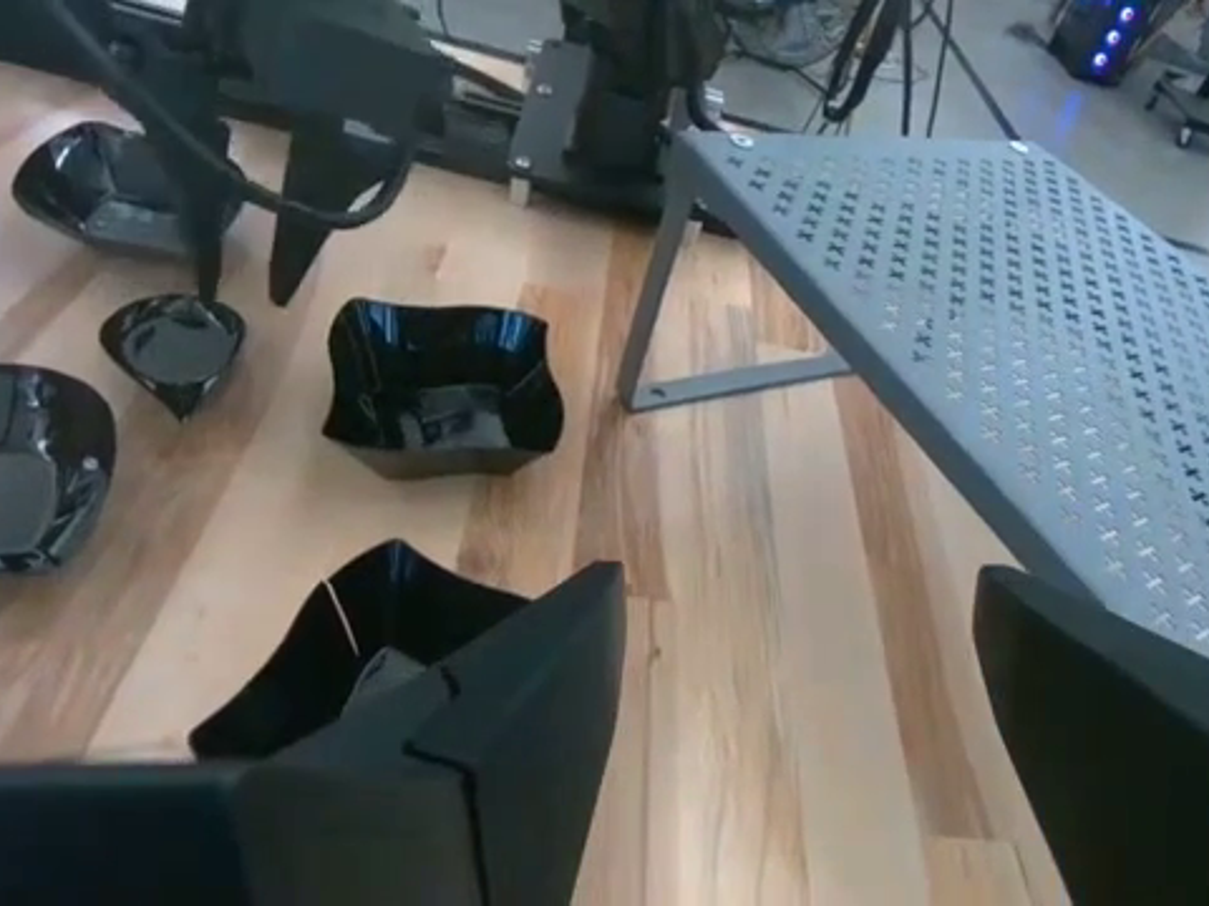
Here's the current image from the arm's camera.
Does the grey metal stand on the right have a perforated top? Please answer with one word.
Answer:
Yes
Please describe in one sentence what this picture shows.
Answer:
Several glossy black dishes of various shapes rest on a wooden surface beside a grey perforated metal stand, with dark gripper fingers in the foreground and another gripper at the upper left.
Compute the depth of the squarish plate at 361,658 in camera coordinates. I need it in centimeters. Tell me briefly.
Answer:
Around 27.2 cm.
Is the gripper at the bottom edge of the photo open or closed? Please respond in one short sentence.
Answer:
The gripper is open.
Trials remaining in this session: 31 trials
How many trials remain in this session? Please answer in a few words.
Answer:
31 trials remain.
